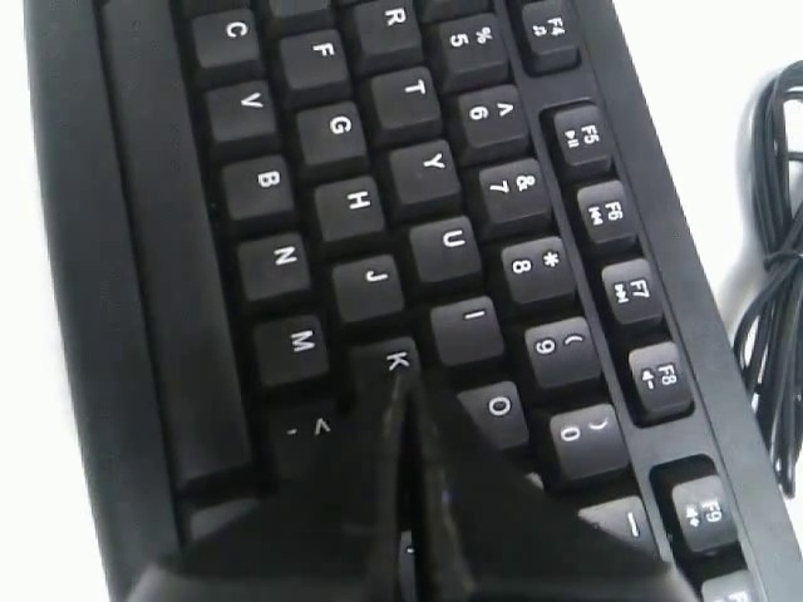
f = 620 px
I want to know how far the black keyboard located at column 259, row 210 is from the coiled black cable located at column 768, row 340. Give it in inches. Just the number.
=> 5.0
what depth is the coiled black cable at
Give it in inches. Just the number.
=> 6.0
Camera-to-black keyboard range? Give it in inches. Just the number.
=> 5.4
